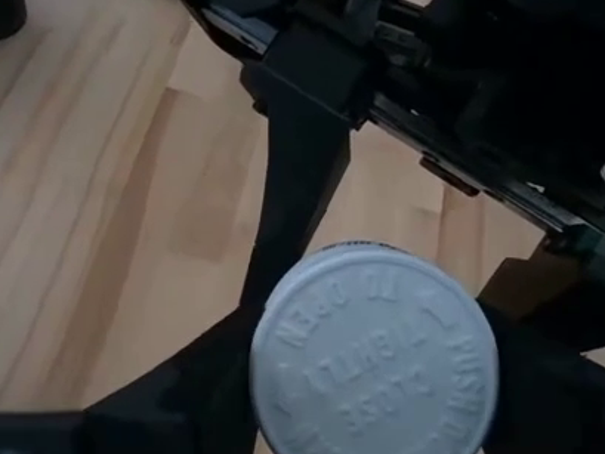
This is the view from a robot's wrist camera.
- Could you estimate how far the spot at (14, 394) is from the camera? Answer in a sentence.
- Measured from the camera, the spot at (14, 394) is 32.2 cm away.
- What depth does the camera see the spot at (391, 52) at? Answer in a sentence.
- The spot at (391, 52) has a depth from the camera of 11.6 cm.
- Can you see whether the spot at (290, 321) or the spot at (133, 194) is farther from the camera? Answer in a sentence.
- Of the spot at (290, 321) and the spot at (133, 194), the camera is farther from the spot at (133, 194).
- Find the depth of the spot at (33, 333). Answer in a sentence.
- The estimated depth of the spot at (33, 333) from the camera is 34.0 cm.
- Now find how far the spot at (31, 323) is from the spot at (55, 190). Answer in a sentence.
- The spot at (55, 190) and the spot at (31, 323) sit about 10.6 cm from each other.
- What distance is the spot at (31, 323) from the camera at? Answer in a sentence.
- The scene depth at the spot at (31, 323) is 34.3 cm.
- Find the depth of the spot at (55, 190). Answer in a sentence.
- The scene depth at the spot at (55, 190) is 38.5 cm.
